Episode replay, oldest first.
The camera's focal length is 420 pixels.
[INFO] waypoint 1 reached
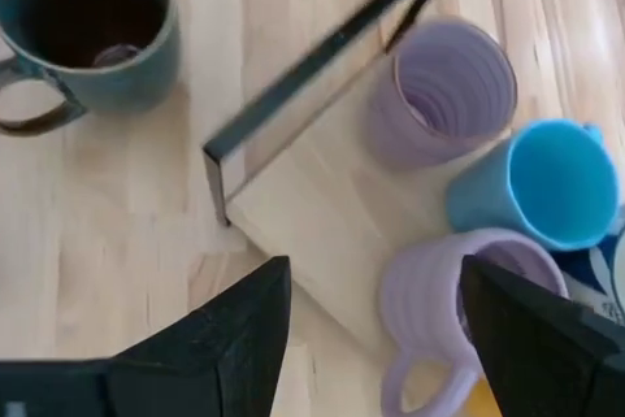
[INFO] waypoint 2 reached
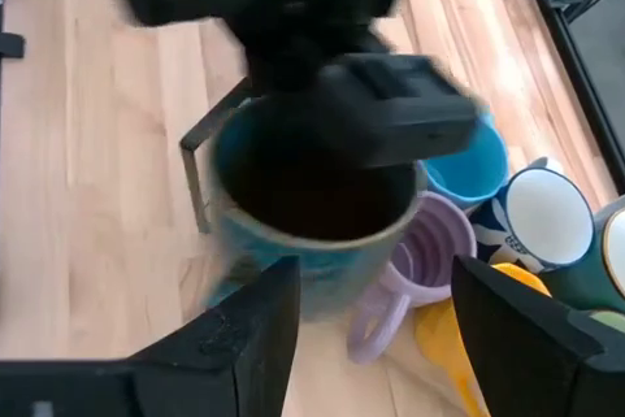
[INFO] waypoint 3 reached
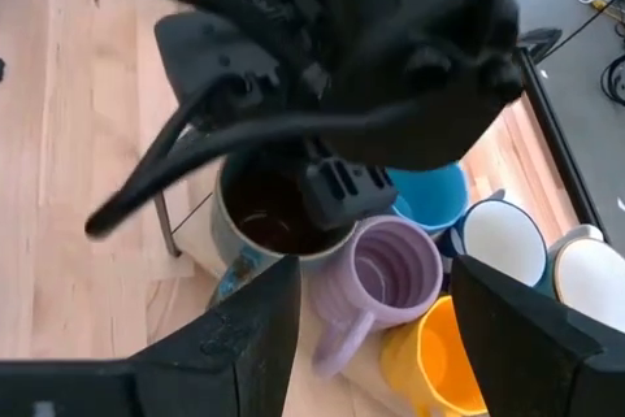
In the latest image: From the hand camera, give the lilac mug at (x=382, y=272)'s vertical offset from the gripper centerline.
14.6 cm down

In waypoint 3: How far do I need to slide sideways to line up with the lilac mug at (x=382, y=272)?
2.8 cm right

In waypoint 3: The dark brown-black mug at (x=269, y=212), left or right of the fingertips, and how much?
6.8 cm left

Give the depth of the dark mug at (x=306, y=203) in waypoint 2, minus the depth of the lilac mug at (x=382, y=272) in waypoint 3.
-14.9 cm

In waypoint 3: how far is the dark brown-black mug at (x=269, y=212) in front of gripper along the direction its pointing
about 21.5 cm

